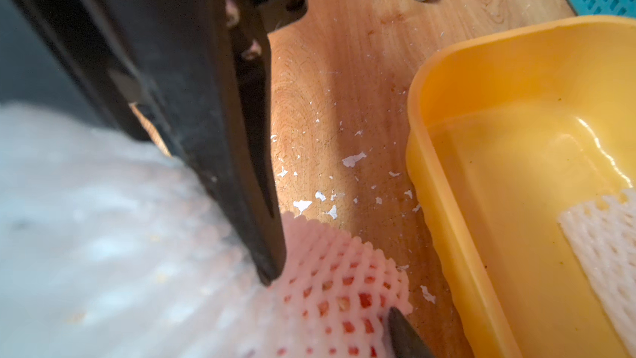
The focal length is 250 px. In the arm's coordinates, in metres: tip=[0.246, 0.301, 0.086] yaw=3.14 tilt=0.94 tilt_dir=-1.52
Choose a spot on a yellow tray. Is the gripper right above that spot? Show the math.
Yellow tray: at (546, 111)
Where the gripper would land: (327, 321)
Offset right in the image ≈ 0.176 m
Offset up in the image ≈ 0.138 m
Image right, in the arm's axes = (cos(yaw), sin(yaw)) = (cos(3.14), sin(3.14)) = (-1.000, 0.002)
Image up, in the arm's axes = (-sin(yaw), cos(yaw)) = (-0.002, -1.000)
Move = offset right × image right + offset up × image up = 0.176 × (-1.000, 0.002) + 0.138 × (-0.002, -1.000) = (-0.176, -0.138) m
New position = tip + move = (0.246, 0.301) + (-0.176, -0.138) = (0.070, 0.163) m
Length of the move = √((-0.176)² + (-0.138)²) = 0.224 m
Lined up (within 0.02 m)? 0.224 ≥ 0.02, so no
